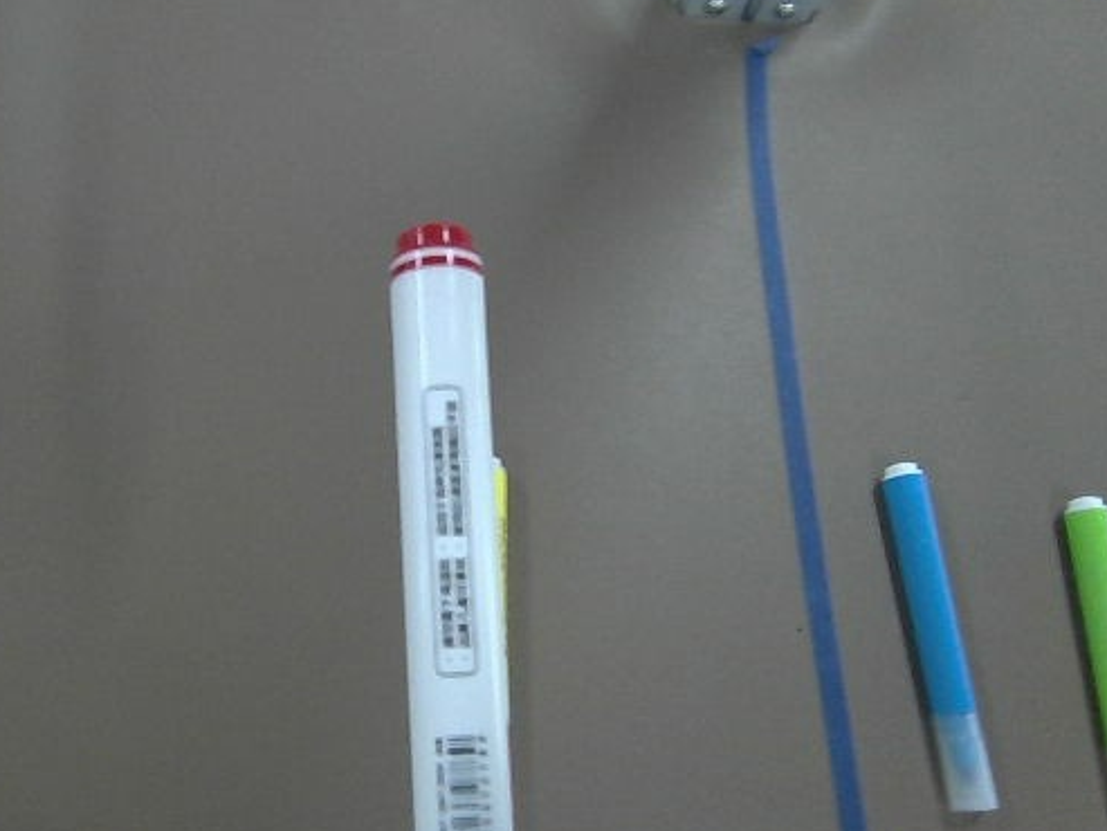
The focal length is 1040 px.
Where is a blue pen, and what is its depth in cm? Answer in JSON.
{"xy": [966, 769], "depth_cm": 39.6}
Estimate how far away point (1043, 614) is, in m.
0.411
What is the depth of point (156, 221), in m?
0.457
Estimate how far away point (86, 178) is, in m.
0.462
